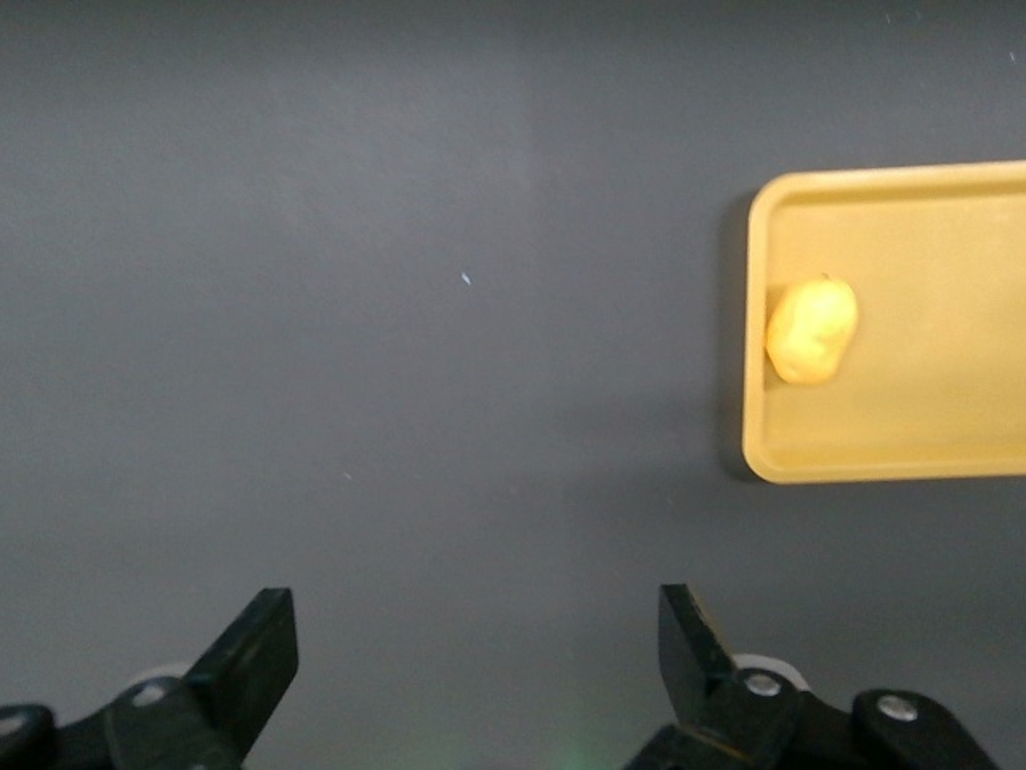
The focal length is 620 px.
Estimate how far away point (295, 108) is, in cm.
52.1
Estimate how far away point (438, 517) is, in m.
0.60
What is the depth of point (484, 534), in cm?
59.9
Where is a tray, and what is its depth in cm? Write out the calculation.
Position in the image: (924, 401)
Edges: (884, 170), (884, 478)
Apparent span = 478 - 170 = 308 px
Actual span ~ 26.1 cm
Depth = focal length * actual span / apparent span = 620 * 26.1 / 308 = 52.5 cm
